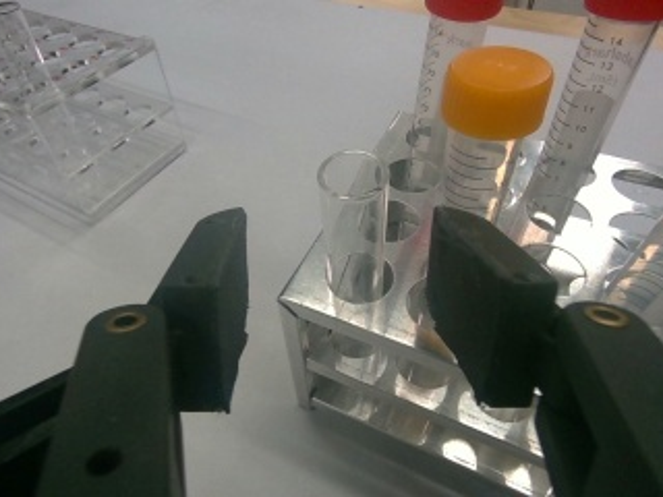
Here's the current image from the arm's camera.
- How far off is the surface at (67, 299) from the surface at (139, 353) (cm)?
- About 17.9 centimeters.
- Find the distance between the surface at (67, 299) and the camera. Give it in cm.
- About 21.0 centimeters.
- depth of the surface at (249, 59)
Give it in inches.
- About 14.6 inches.
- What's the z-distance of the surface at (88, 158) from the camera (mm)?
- About 231 millimeters.
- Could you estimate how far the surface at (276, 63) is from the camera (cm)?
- About 36.4 centimeters.
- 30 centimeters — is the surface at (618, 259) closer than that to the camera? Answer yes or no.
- Yes.
